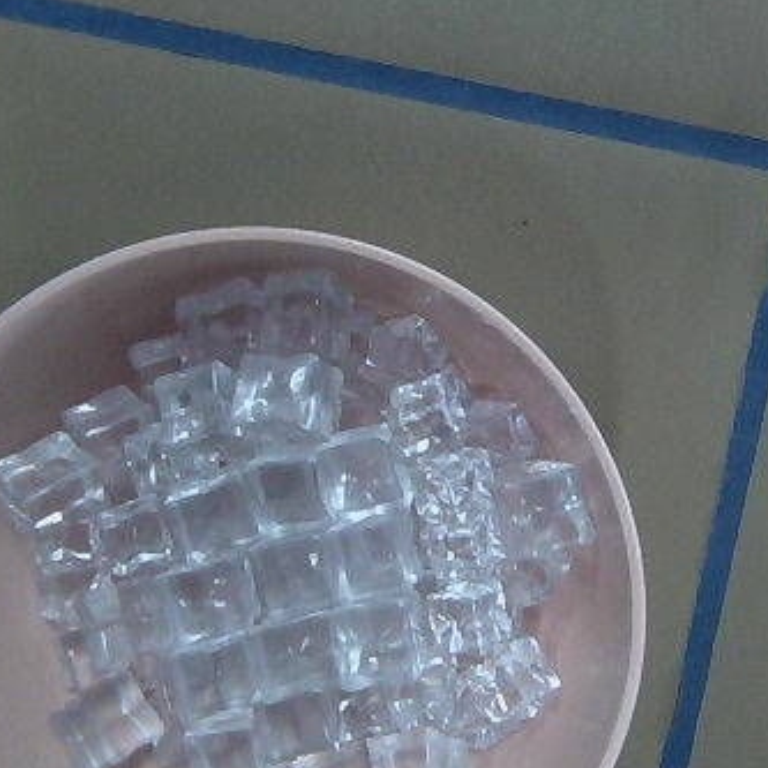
Query: The ice located at (107, 725) less wide than 50 millimeters?
Result: yep
Query: Range to the ice located at (107, 725) in mm? Roughly is fine. Tell me briefly.
Result: Roughly 328 millimeters from the viewpoint.
